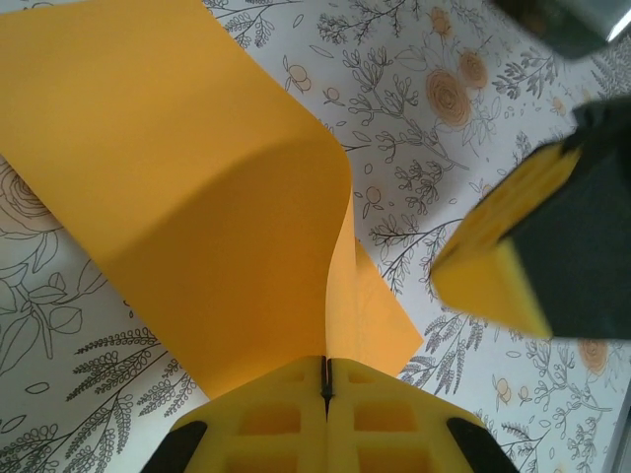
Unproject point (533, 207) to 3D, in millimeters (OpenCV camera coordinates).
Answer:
(63, -9, 112)

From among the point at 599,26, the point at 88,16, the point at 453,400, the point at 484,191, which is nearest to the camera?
the point at 599,26

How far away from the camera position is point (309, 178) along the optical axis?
177mm

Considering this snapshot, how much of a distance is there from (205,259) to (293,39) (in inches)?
4.62

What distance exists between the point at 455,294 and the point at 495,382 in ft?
0.369

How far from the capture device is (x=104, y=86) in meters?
0.139

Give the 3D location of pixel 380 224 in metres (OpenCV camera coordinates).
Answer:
(0.031, -0.007, 0.193)

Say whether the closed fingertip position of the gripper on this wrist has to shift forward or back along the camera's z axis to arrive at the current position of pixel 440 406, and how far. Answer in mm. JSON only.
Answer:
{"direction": "back", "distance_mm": 27}

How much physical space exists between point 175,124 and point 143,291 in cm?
6.5

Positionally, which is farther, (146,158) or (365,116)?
(365,116)

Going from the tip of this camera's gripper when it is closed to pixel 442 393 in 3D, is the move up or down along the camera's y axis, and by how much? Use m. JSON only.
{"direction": "down", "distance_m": 0.045}

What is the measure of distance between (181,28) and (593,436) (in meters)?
0.337

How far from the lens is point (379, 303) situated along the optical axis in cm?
18.4

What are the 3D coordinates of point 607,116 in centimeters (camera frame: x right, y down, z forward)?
(9.4, -3.9, 12.4)

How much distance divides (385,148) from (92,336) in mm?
158

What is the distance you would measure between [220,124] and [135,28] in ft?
0.156

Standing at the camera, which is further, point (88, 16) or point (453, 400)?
point (453, 400)

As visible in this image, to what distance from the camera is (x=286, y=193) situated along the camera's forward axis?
0.169 metres

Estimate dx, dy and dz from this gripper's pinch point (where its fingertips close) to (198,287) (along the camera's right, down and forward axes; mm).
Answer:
(-46, -16, 49)

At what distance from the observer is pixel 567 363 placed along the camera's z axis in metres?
0.253

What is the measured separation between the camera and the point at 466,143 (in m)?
0.242

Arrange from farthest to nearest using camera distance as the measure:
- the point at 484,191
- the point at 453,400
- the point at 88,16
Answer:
the point at 484,191 → the point at 453,400 → the point at 88,16

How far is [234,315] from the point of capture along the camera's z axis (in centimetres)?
14.7

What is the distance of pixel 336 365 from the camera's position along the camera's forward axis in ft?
0.277

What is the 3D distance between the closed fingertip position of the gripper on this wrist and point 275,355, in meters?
0.063

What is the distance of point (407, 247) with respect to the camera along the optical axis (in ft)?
0.656

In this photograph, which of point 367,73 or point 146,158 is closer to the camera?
point 146,158
